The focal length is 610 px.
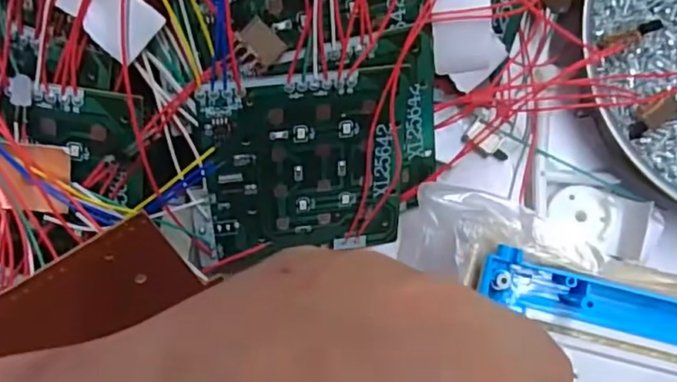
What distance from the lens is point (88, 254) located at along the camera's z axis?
0.181 m

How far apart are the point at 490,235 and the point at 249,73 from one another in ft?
0.309

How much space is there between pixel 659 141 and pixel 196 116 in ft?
0.545

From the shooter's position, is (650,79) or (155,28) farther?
(650,79)

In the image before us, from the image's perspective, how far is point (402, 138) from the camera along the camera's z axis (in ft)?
0.693

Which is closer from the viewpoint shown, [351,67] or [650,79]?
[351,67]

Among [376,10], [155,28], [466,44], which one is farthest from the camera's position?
[466,44]

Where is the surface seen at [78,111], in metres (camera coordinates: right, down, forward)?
(-0.079, -0.024, 0.187)

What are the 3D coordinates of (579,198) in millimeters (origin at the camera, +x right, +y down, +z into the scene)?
(88, 3, 226)

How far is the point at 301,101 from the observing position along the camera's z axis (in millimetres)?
193

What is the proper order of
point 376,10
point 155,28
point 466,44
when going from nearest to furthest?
point 155,28, point 376,10, point 466,44

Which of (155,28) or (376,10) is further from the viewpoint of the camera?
(376,10)

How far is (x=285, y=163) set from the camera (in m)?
0.206

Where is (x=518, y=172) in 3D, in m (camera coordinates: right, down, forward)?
(0.069, -0.007, 0.235)

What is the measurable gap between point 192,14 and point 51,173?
2.51 inches

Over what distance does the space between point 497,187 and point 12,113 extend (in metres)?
0.168

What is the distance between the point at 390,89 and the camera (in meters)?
0.196

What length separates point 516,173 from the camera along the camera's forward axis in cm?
23.5

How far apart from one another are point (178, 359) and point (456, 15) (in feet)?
0.472

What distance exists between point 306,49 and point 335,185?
0.172ft

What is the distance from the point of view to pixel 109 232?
0.589 feet

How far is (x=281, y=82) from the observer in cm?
18.9

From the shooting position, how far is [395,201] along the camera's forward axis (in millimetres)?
225
